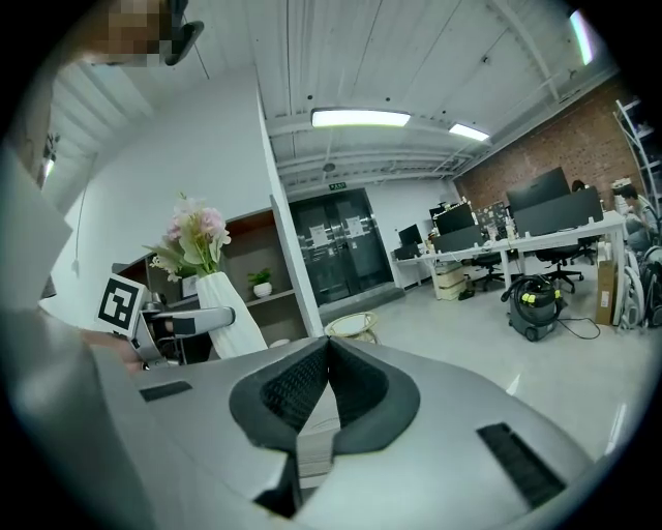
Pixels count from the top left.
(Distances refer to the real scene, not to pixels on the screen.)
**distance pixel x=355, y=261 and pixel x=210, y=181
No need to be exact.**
3150 millimeters

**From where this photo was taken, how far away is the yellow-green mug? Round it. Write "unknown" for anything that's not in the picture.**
unknown

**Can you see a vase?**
yes

